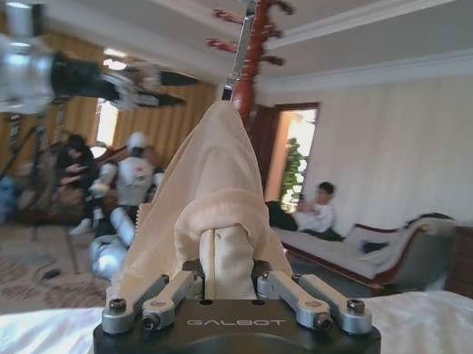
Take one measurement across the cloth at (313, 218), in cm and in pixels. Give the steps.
Real span ≈ 49.5 cm
Edges: (294, 218), (334, 218)
Apparent span = 334 - 294 = 40 px
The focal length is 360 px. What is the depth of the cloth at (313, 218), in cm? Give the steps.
Depth = focal length · real span / apparent span = 360 · 49.5 / 40 = 445.5 cm
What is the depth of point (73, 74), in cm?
46.4
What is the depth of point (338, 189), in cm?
441.6
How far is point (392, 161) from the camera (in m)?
3.860
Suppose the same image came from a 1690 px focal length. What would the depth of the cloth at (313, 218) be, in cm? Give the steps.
Depth = focal length · real span / apparent span = 1690 · 49.5 / 40 = 2091.4 cm
